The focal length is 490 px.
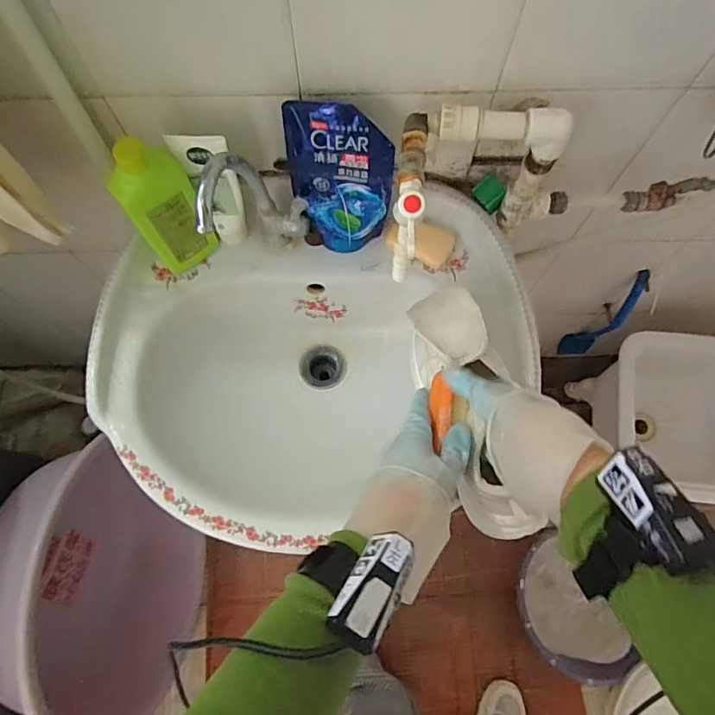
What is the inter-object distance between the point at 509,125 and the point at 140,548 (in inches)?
44.48

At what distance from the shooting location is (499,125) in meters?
0.480

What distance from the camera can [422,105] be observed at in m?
0.511

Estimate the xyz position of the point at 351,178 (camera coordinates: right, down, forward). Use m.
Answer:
(-0.007, -0.196, 0.536)

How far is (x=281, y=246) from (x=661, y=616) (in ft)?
1.734

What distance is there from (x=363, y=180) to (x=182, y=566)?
3.523ft

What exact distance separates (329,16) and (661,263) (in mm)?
747

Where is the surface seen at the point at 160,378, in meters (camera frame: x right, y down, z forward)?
(-0.238, 0.026, 0.592)

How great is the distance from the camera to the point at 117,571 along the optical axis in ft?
3.507

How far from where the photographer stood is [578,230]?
0.720 meters

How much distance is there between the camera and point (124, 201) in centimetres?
49.3

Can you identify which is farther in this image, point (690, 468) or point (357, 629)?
point (690, 468)

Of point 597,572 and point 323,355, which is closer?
point 597,572

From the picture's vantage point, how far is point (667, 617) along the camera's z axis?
27.8cm

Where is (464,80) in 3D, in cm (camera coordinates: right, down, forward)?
(10.6, -27.6, 49.0)

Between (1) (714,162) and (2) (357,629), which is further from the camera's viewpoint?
(1) (714,162)

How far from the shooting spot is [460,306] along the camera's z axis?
0.533 meters

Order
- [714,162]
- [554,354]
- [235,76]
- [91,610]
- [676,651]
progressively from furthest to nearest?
[554,354] > [91,610] > [714,162] > [235,76] > [676,651]

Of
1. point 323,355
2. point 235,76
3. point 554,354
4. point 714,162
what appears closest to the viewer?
point 235,76

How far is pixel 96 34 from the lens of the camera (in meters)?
0.436

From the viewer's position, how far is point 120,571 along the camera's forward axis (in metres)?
1.075

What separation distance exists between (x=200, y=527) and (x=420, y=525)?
0.252 metres

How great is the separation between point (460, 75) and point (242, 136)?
9.50 inches
